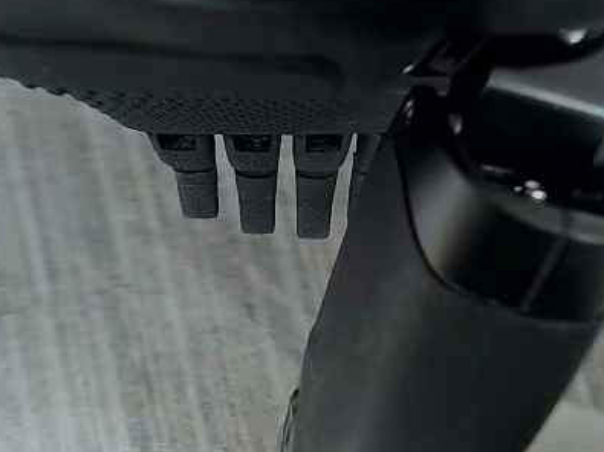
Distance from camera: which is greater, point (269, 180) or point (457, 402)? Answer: point (269, 180)
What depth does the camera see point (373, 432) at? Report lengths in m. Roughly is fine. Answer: 0.07
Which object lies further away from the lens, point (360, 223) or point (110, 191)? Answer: point (110, 191)
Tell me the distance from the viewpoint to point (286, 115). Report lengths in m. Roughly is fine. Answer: 0.08
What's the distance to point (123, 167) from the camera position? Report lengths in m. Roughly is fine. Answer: 0.56
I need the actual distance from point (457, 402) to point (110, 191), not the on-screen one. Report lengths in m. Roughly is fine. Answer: 0.56
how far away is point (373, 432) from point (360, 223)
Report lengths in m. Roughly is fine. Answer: 0.03
